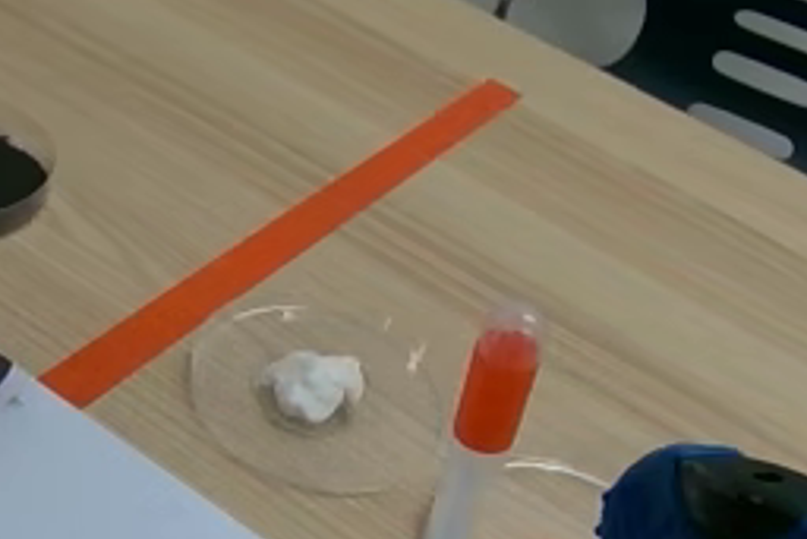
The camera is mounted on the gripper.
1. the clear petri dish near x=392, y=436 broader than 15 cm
No.
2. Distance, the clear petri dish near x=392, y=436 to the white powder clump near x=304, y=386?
4 cm.
